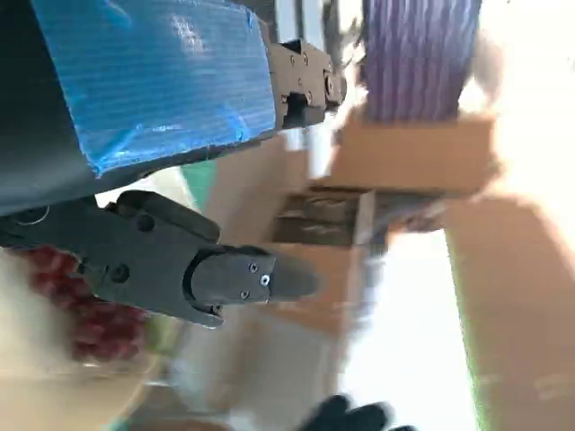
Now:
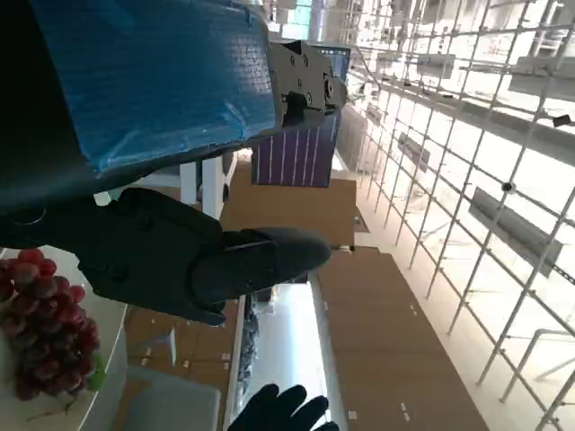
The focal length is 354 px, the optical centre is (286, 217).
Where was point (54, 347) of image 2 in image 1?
[95, 309]
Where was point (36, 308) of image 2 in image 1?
[62, 266]
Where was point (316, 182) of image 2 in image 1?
[443, 116]
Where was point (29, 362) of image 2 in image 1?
[74, 323]
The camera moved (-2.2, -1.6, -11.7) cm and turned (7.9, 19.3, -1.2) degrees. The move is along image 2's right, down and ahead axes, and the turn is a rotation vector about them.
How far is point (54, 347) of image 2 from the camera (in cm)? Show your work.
In image 1: (95, 309)
Lens distortion: small
With the camera's turn undone = (95, 309) rotated by (-7.9, -19.3, 1.2) degrees = (-126, 396)
Disparity in x = -126 - 54 = -180 px
Pixels from centre = -126 - 286 = -412 px
Depth = (focal length × move right - pixels from centre × move ahead) / disparity = (354 × (-2.2) - (-412) × (-11.7)) / (-180) = (-778.8 - 4820.4) / (-180) = -5599.2 / (-180) = 31.1 cm
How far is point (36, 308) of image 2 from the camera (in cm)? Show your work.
In image 1: (62, 266)
Lens distortion: small
With the camera's turn undone = (62, 266) rotated by (-7.9, -19.3, 1.2) degrees = (-178, 338)
Disparity in x = -178 - 36 = -214 px
Pixels from centre = -178 - 286 = -464 px
Depth = (focal length × move right - pixels from centre × move ahead) / disparity = (354 × (-2.2) - (-464) × (-11.7)) / (-214) = (-778.8 - 5428.8) / (-214) = -6207.6 / (-214) = 29.0 cm
